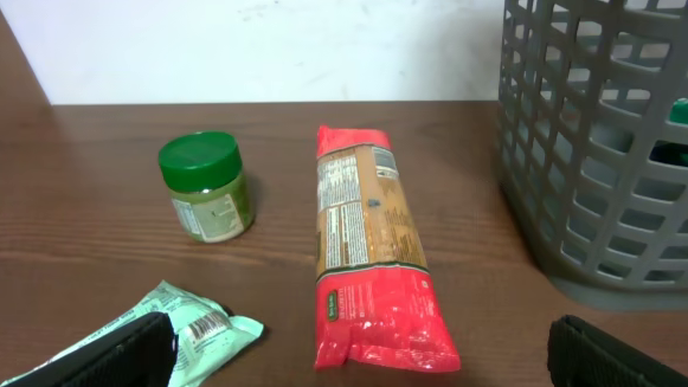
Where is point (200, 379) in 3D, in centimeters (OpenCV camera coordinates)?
(-9.1, 11.8, 24.4)

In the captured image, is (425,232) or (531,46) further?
(425,232)

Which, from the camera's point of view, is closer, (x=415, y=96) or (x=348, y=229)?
(x=348, y=229)

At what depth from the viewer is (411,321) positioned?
9.66 inches

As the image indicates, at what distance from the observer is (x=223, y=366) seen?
0.847 ft

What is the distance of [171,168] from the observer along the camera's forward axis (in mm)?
313

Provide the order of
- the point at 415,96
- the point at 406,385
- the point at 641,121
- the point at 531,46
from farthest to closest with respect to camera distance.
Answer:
the point at 415,96
the point at 531,46
the point at 406,385
the point at 641,121

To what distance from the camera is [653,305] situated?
26.8cm

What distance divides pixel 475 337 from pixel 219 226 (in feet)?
0.757

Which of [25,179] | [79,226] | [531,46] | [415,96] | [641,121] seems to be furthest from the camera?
[415,96]

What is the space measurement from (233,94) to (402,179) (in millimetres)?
344

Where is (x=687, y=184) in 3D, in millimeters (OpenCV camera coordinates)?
(177, -5, 188)

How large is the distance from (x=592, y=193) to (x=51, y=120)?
2.379ft

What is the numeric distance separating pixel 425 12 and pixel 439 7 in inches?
0.79

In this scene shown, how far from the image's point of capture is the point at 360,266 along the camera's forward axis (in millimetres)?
281

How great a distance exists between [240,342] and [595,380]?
0.223 m

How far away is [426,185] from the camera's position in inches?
16.43

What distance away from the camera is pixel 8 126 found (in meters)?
0.594

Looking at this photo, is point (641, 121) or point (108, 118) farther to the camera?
point (108, 118)

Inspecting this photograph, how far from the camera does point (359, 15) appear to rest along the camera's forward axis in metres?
0.541

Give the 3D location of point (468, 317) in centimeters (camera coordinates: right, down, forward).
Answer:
(9.2, 9.1, 27.7)

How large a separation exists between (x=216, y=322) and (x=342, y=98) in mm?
445

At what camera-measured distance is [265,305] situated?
0.298 m
